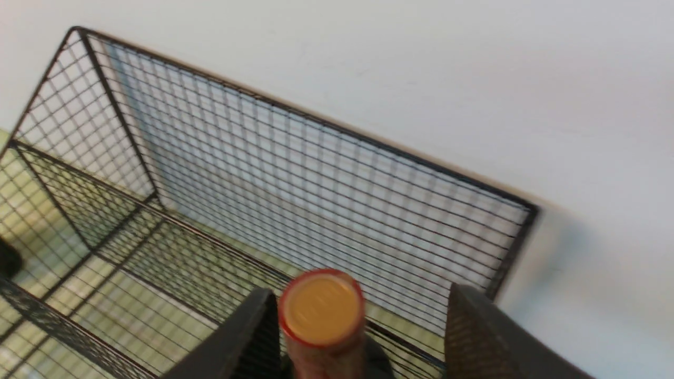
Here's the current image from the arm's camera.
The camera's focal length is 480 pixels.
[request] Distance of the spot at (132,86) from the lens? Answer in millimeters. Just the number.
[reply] 410
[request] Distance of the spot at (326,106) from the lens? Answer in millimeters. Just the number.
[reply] 321
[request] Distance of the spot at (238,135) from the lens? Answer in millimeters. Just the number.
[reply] 391
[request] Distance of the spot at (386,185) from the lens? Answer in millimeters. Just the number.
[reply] 352
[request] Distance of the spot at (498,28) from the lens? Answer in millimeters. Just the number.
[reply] 222
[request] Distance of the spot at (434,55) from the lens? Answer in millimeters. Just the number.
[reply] 250
